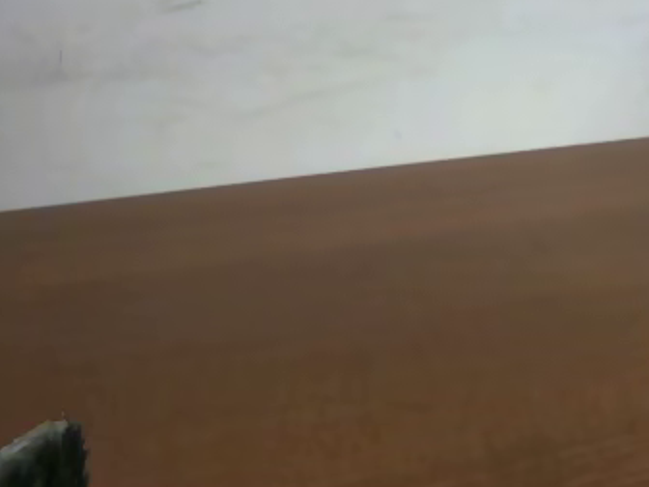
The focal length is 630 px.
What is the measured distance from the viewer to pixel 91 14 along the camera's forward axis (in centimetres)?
54.8

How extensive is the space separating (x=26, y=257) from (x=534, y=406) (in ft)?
1.375

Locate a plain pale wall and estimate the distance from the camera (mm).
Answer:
[346,12], 561 mm

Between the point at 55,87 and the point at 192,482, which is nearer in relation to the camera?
the point at 192,482

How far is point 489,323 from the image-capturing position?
397mm

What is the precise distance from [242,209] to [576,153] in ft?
1.113

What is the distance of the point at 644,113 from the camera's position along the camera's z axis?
628 mm

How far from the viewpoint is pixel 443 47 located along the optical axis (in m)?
0.581

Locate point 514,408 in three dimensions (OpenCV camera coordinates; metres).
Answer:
(0.103, 0.089, 0.331)

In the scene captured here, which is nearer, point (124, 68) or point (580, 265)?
point (580, 265)

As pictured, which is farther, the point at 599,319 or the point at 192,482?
the point at 599,319

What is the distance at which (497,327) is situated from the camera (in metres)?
0.392

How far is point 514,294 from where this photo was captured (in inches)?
16.59

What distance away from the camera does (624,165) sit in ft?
1.923

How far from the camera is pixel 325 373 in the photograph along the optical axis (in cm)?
37.4

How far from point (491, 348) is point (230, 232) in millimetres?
257

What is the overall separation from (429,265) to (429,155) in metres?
0.199

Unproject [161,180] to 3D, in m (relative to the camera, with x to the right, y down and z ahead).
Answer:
(-0.155, -0.060, 0.622)
